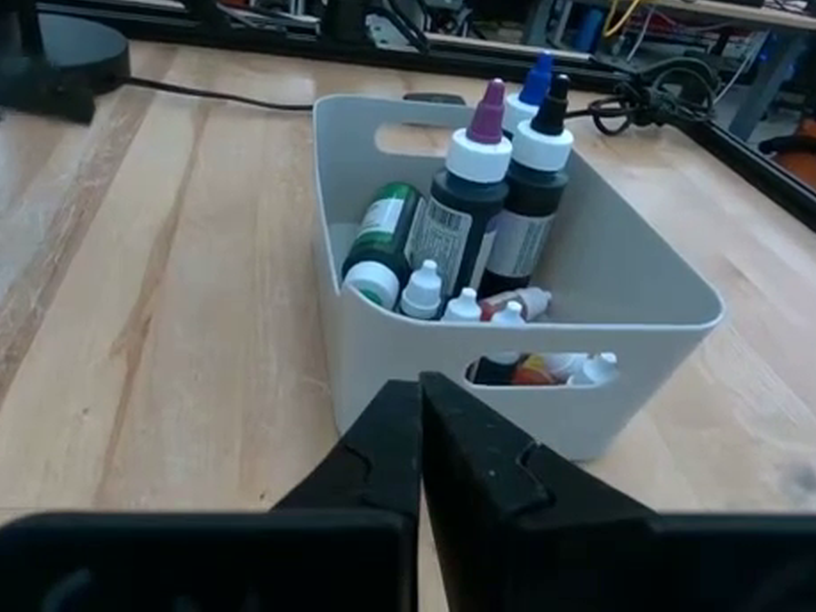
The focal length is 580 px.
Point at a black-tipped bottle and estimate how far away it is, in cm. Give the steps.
Location: (543, 139)
Endpoints: (510, 289), (558, 76)
Size in the image = √((558 − 510)² + (289 − 76)²) = 218 px
Physical size ≈ 10.6 cm
Distance from the camera = focal length × physical size ÷ size in the image = 580 × 10.6 ÷ 218 = 28.2 cm
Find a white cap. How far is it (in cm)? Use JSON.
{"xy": [420, 301], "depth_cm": 25.8}
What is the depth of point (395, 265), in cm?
28.2
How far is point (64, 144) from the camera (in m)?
0.400
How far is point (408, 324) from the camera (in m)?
0.182
